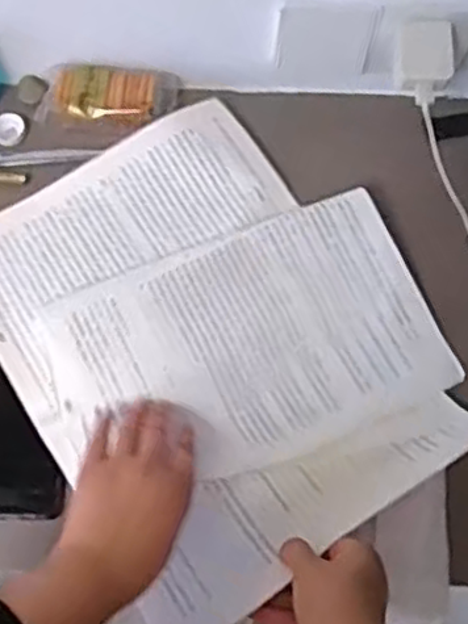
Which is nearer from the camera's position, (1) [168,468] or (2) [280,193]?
(1) [168,468]

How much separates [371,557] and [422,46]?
0.412 meters

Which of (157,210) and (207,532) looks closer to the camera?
(207,532)

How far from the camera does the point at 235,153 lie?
0.754 meters

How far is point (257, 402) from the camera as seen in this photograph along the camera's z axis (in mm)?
680

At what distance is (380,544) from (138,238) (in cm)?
32.9

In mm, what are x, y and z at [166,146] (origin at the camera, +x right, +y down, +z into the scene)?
(-62, -153, 747)

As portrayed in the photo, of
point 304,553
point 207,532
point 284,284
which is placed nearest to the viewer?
point 304,553

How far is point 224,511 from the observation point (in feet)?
2.122

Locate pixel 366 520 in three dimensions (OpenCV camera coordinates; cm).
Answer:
(9.9, 15.6, 62.7)

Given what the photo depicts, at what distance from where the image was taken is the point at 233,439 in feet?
2.196

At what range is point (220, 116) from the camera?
76.0 cm

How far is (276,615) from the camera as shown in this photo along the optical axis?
23.15 inches

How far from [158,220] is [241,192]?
81 mm

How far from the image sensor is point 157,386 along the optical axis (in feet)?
2.197

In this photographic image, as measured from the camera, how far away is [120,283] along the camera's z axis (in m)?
0.690

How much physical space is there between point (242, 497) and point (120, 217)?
0.269 m

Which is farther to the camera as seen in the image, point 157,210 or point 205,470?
point 157,210

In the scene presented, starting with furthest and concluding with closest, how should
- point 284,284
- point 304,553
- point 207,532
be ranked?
1. point 284,284
2. point 207,532
3. point 304,553

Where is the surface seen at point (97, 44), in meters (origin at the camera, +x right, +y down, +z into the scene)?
(-0.148, -0.291, 0.873)

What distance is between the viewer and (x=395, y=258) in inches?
28.05

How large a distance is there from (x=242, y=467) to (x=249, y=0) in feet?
1.739

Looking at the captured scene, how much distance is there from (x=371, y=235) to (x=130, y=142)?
235 mm
